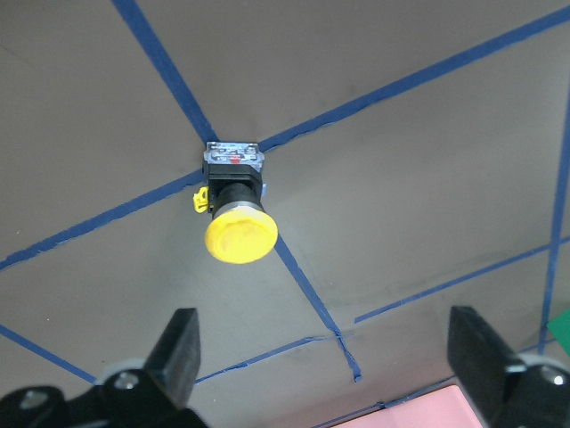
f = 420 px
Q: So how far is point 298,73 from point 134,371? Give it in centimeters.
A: 19.2
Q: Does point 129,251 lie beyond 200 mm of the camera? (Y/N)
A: Y.
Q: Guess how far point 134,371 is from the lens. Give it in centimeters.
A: 10.3
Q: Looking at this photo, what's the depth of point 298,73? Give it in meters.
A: 0.246
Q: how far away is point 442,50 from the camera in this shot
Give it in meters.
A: 0.253
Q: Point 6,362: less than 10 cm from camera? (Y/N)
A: N.
